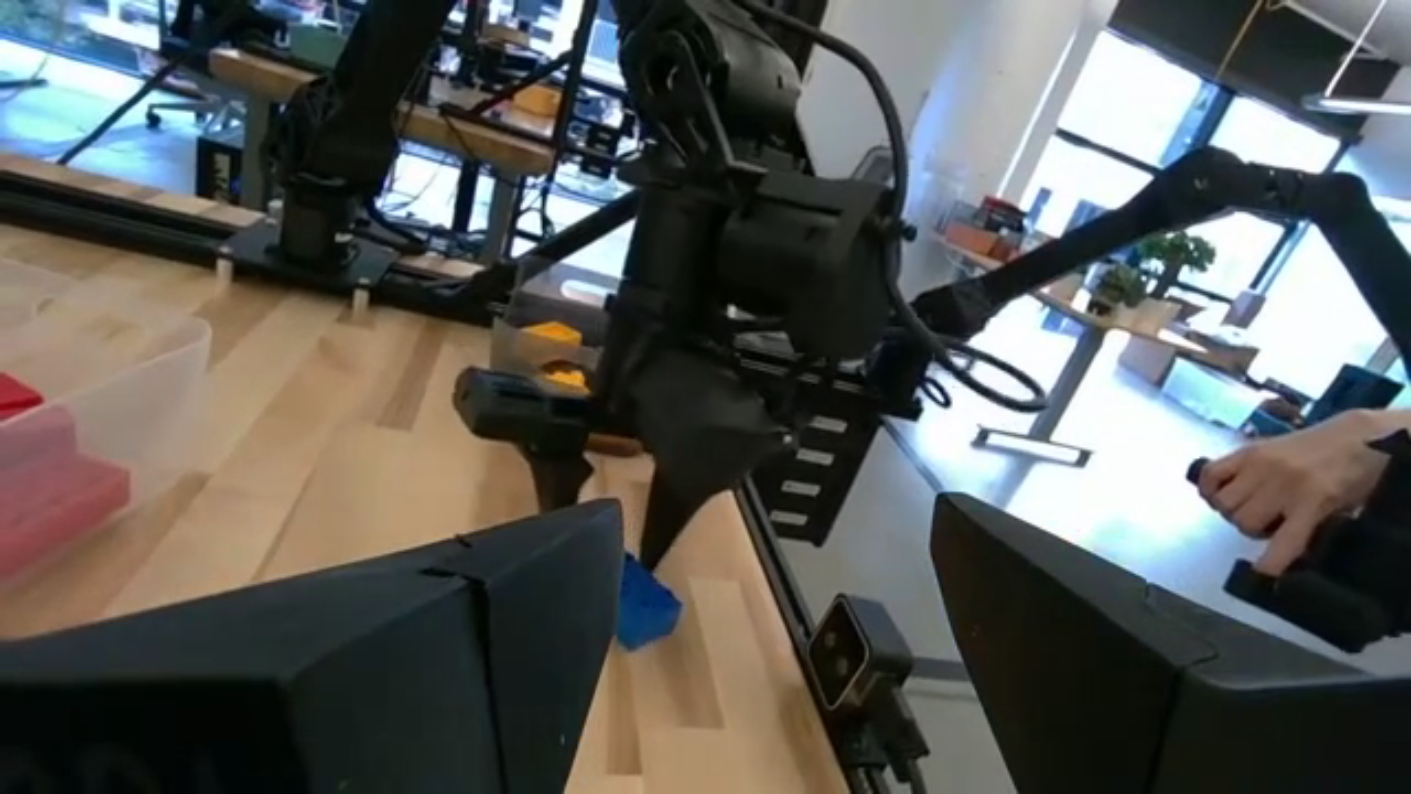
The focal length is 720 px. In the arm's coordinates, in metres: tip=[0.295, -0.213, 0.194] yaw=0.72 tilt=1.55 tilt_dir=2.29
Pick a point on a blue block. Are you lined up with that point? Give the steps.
Blue block: at (647, 601)
Going straight down, the gripper lands: below the image
Error right in the image ~ 0.014 m
Error up in the image ~ 0.224 m
Image right, in the arm's axes = (cos(yaw), sin(yaw)) = (cos(0.72), sin(0.72)) = (0.752, 0.659)
Image up, in the arm's axes = (-sin(yaw), cos(yaw)) = (-0.659, 0.752)
Move = error right * image right + error up * image up = 0.014 * (0.752, 0.659) + 0.224 * (-0.659, 0.752) = (-0.137, 0.178) m
Target = tip + move = (0.295, -0.213) + (-0.137, 0.178) = (0.158, -0.035) m
Distance to move = sqrt((-0.137)**2 + 0.178**2) = 0.225 m
Lined up (within 0.02 m)? 0.225 >= 0.02, so no
